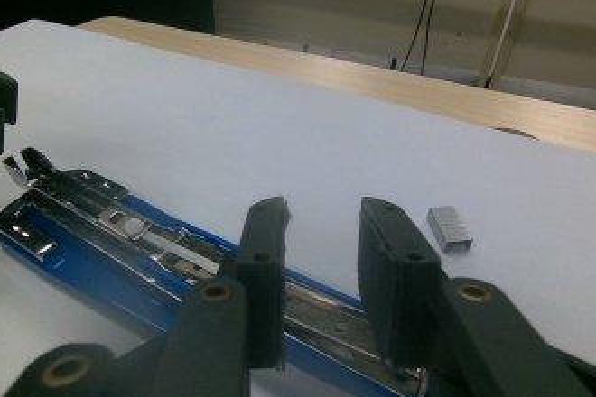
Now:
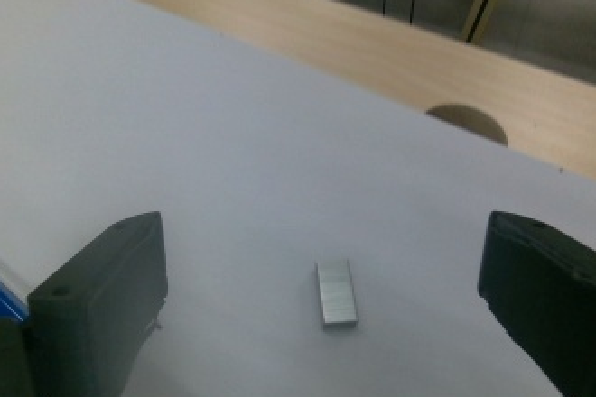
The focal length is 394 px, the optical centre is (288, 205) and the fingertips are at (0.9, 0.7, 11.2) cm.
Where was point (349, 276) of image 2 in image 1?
[456, 215]
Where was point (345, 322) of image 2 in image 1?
[463, 240]
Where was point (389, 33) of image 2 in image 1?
[432, 86]
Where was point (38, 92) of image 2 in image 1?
[184, 123]
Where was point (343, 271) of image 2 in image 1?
[451, 212]
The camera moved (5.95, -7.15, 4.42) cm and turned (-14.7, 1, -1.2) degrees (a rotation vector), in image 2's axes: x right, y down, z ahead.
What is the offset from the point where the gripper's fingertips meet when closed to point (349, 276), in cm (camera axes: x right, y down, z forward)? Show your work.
In image 1: (456, 215)
Lens distortion: small
Corrected for the turn = (456, 215) rotated by (14.7, -1, 1.2) degrees = (453, 116)
Parallax in y = 116 − 276 = -160 px
Pixels from centre = 116 − 205 = -89 px
Depth = (focal length × move down − pixels from centre × move ahead) / parallax = (394 × (-7.15) − (-89) × 4.42) / (-160) = (-2817.1 − (-393.38)) / (-160) = -2423.72 / (-160) = 15.1 cm
Right of the camera = (x − centre x) × depth / focal length = (349 − 288) × 15.1 / 394 = 2.3 cm
Down from the camera = (y − centre y) × depth / focal length = (276 − 205) × 15.1 / 394 = 2.7 cm
From the fingertips = (right, down, depth) − fingertips = (2.3, 2.7, 15.1) − (0.9, 0.7, 11.2) = (1.4, 2.0, 3.9) cm
Between the fingers? no
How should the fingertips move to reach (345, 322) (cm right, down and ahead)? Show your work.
In image 1: (463, 240)
Lens distortion: small
Corrected for the turn = (463, 240) rotated by (14.7, -1, 1.2) degrees = (457, 142)
Parallax in y = 142 − 322 = -180 px
Pixels from centre = 142 − 205 = -63 px
Depth = (focal length × move down − pixels from centre × move ahead) / parallax = (394 × (-7.15) − (-63) × 4.42) / (-180) = (-2817.1 − (-278.46)) / (-180) = -2538.64 / (-180) = 14.1 cm
Right of the camera = (x − centre x) × depth / focal length = (345 − 288) × 14.1 / 394 = 2.0 cm
Down from the camera = (y − centre y) × depth / focal length = (322 − 205) × 14.1 / 394 = 4.2 cm
From the fingertips = (right, down, depth) − fingertips = (2.0, 4.2, 14.1) − (0.9, 0.7, 11.2) = (1.1, 3.5, 2.9) cm
Between the fingers? no
